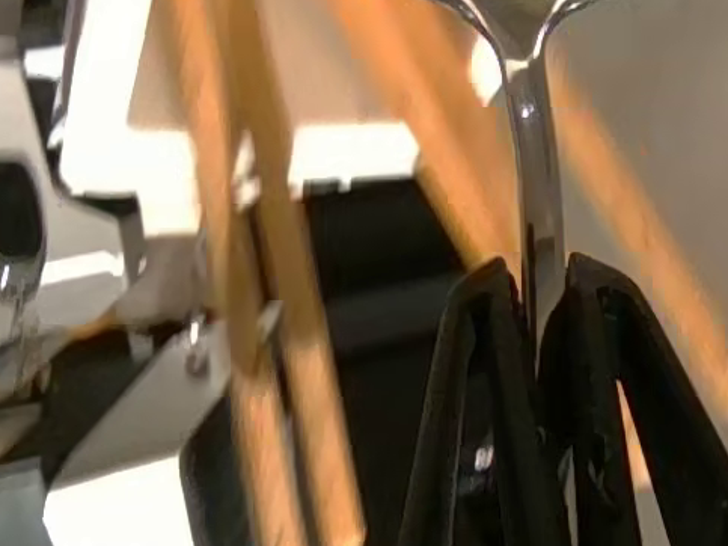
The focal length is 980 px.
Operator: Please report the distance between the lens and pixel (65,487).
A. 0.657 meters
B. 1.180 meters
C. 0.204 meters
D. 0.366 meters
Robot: D
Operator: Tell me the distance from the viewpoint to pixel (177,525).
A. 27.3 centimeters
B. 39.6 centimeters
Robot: B
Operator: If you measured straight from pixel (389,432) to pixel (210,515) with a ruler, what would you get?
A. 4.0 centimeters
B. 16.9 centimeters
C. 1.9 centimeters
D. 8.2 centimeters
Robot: D
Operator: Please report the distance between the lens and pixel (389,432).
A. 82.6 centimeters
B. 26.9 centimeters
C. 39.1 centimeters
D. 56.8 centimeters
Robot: C
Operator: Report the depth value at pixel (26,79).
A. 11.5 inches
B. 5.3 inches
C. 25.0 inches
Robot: C
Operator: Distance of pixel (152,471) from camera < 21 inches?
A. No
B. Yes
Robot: B
